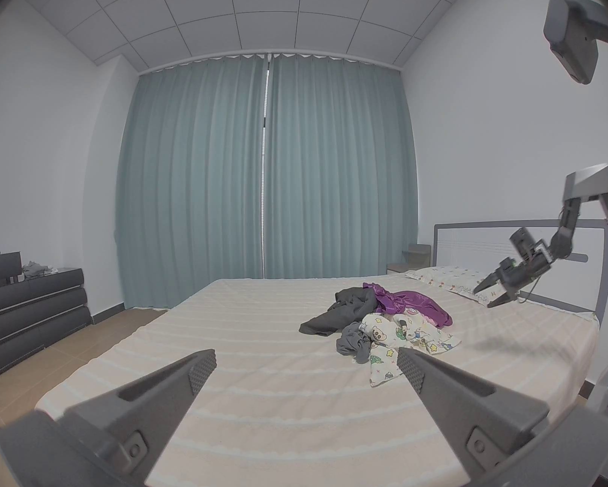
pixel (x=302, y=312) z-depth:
82.4 centimetres
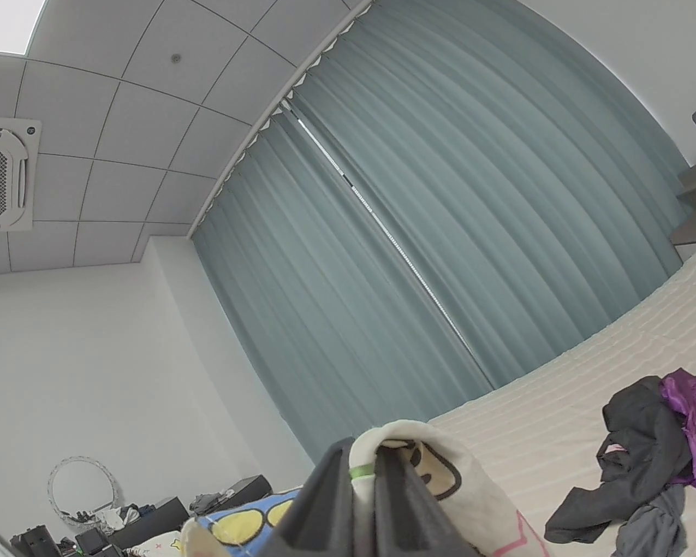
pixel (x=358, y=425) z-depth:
188.8 centimetres
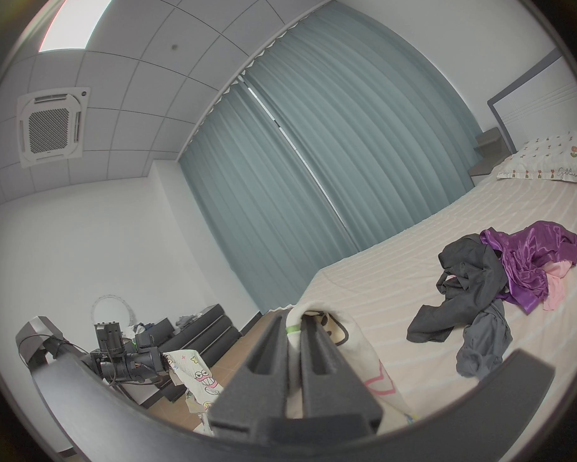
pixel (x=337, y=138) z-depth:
130.2 centimetres
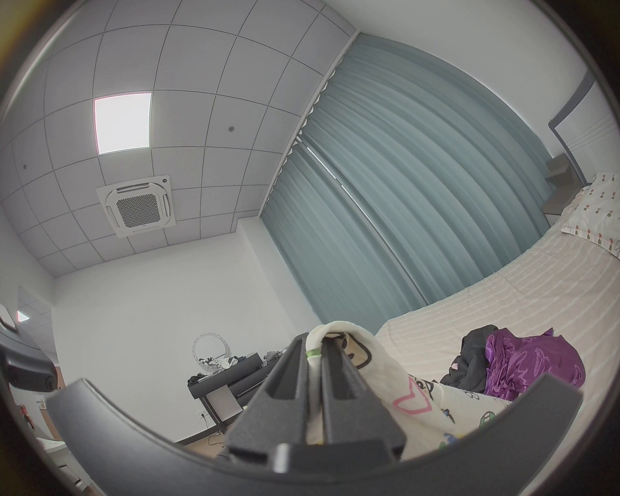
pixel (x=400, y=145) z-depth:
122.8 centimetres
